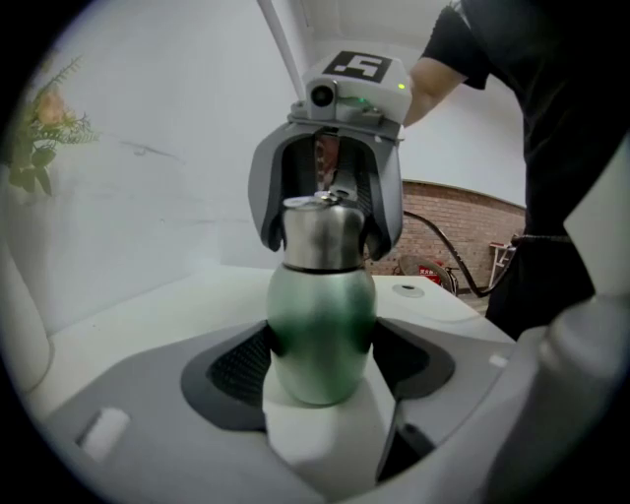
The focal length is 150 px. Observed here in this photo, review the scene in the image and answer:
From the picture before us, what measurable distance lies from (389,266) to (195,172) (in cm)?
143.0

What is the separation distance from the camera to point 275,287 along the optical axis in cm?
9.1

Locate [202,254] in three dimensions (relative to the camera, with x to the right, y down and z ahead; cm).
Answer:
(-31.4, 0.9, 35.4)

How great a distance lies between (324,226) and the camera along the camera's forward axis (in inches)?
3.10

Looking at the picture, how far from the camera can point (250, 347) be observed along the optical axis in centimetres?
7.8

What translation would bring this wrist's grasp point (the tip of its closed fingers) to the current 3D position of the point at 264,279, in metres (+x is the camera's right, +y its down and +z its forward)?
(-0.126, 0.011, 0.219)

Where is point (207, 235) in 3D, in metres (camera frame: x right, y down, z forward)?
(-0.309, -0.044, 0.368)

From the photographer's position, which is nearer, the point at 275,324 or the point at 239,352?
the point at 239,352

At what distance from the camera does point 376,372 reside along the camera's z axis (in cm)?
10.1

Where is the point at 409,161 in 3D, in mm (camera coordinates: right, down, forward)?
(845, -803, 1082)

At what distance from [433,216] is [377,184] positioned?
4.775 feet

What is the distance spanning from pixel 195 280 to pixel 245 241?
0.290 m

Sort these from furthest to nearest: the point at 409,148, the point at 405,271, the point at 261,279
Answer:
the point at 409,148 → the point at 405,271 → the point at 261,279

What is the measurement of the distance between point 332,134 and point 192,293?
330 mm

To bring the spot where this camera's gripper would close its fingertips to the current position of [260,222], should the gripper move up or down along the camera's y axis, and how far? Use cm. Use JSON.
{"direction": "up", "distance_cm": 7.1}

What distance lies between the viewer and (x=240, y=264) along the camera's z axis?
0.537 m

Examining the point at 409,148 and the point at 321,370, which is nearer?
the point at 321,370

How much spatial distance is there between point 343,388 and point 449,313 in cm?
18.8

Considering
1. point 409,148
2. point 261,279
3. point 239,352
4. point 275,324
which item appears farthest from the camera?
point 409,148

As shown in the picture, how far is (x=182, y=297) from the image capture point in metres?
0.210

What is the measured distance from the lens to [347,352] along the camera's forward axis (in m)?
0.085

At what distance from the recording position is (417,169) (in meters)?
1.065

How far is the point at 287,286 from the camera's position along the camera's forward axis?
8.4cm

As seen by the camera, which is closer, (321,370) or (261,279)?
(321,370)

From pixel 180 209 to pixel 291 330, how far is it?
1.280 ft

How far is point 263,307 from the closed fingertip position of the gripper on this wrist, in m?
0.140

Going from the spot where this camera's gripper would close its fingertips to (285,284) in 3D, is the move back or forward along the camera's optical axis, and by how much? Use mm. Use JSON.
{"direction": "back", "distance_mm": 25}
